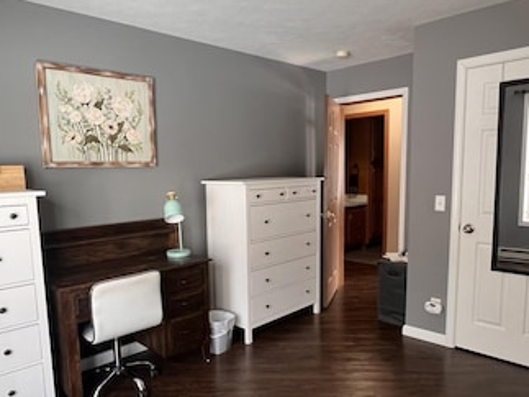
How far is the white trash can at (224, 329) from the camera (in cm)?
329.6
